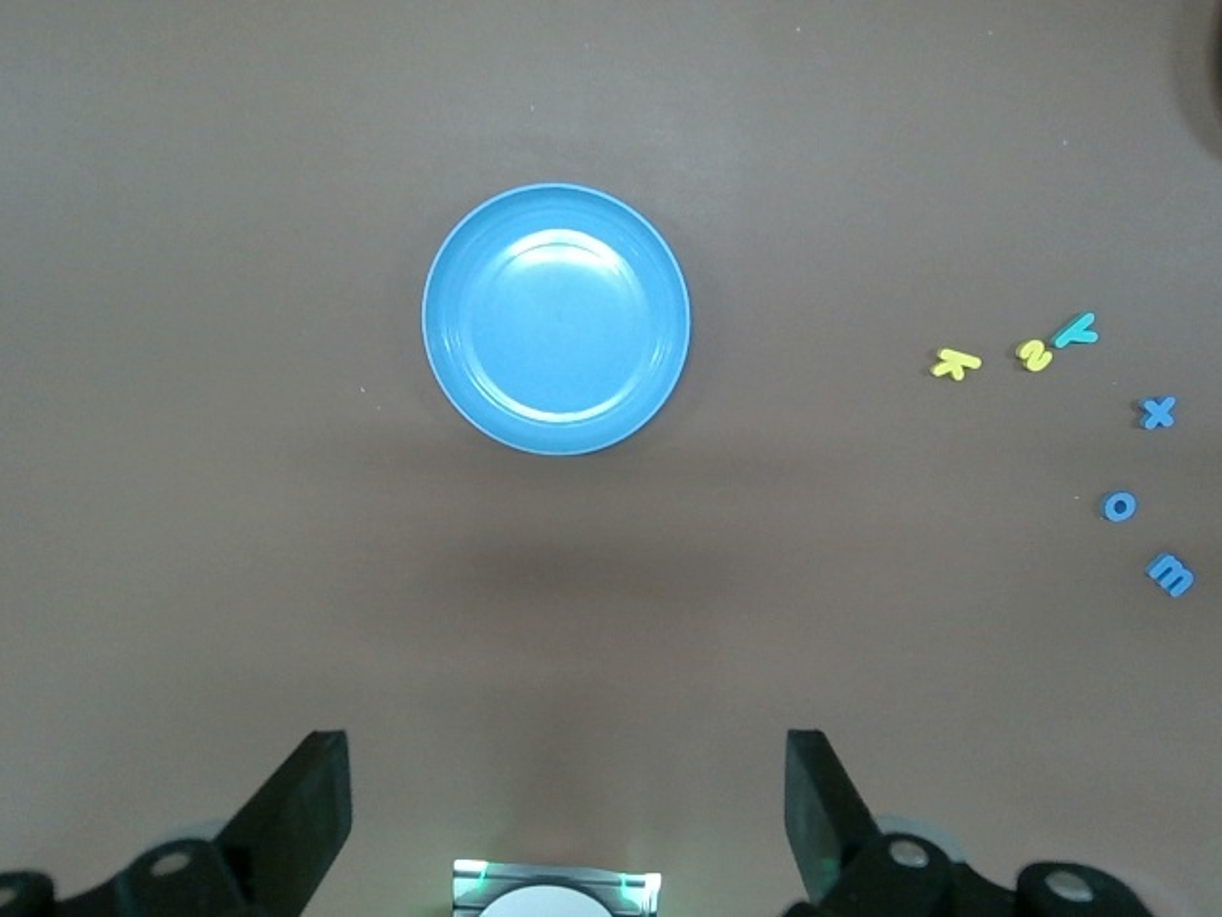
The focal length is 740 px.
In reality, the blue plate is 20 cm wide.
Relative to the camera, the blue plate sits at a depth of 56 cm.
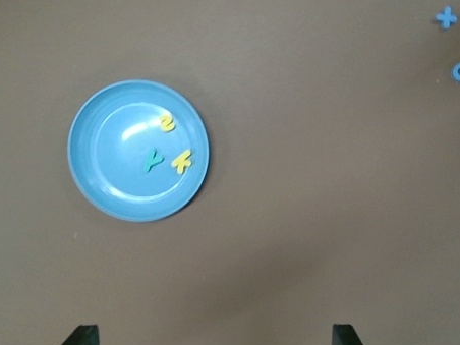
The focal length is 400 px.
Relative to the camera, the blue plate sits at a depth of 57 cm.
